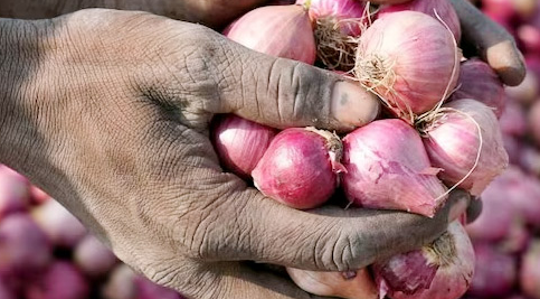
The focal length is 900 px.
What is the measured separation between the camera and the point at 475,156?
1.33 metres

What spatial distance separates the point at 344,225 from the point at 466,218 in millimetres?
453

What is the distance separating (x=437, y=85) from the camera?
1343 millimetres

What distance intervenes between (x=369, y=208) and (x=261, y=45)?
0.30m

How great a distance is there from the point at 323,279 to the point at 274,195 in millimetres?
198

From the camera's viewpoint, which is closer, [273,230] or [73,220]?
[273,230]

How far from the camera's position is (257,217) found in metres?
1.32

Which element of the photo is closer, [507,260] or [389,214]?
[389,214]

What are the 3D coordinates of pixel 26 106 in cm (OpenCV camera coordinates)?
(-37, -6, 136)

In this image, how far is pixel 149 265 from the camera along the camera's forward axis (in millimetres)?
1435

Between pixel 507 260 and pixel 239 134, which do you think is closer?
pixel 239 134

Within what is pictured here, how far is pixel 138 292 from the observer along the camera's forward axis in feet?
8.12

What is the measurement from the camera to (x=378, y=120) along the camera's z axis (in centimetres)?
133

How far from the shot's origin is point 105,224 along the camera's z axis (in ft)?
4.73

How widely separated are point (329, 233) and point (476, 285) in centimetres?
121

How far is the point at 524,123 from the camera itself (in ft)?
9.34

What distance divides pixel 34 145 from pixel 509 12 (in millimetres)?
2090

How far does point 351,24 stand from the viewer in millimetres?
1449

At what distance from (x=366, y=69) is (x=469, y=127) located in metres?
0.17

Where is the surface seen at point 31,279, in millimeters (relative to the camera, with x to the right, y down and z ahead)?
(-661, 360, 2472)

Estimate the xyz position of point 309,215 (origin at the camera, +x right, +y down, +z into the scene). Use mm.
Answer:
(57, 97, 1314)
